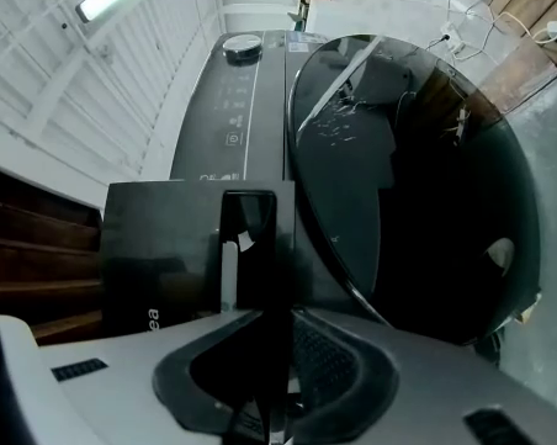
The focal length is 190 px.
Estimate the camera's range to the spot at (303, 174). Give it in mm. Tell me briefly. It's 163 millimeters away.
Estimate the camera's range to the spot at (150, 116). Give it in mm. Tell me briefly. It's 2317 millimeters away.
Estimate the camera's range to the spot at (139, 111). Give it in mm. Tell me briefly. It's 2043 millimeters away.
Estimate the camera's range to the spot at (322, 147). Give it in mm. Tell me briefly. It's 167 millimeters away.
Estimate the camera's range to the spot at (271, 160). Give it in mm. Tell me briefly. It's 198 millimeters away.
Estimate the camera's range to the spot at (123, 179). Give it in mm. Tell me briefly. It's 1988 millimeters away.
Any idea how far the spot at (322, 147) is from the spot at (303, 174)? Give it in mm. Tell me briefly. Approximately 34 millimeters.
